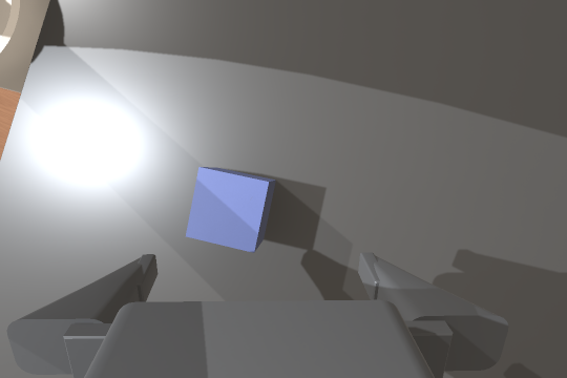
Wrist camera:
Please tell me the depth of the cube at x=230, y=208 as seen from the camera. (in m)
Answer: 0.195 m.
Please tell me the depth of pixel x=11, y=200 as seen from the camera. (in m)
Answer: 0.255 m.
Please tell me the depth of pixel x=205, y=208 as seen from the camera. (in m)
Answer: 0.197 m.
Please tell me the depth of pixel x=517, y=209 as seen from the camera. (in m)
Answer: 0.211 m.
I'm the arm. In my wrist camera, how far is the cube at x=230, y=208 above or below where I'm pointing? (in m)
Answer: 0.006 m up.
